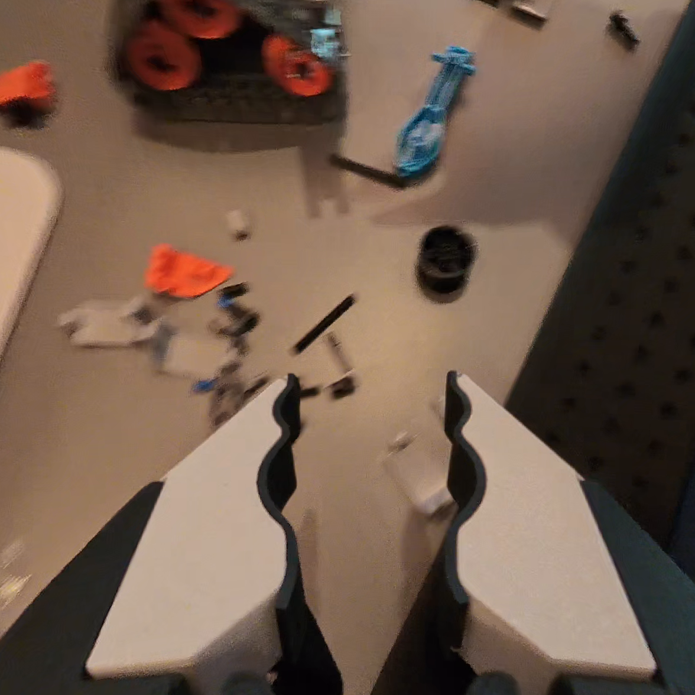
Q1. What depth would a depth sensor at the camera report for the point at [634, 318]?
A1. 247 mm

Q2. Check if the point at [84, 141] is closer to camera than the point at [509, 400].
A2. No

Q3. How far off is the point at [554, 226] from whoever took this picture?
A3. 290 mm

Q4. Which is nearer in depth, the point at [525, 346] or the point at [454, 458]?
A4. The point at [454, 458]

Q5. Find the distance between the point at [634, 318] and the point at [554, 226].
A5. 75 mm

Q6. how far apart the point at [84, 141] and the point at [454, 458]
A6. 315 mm

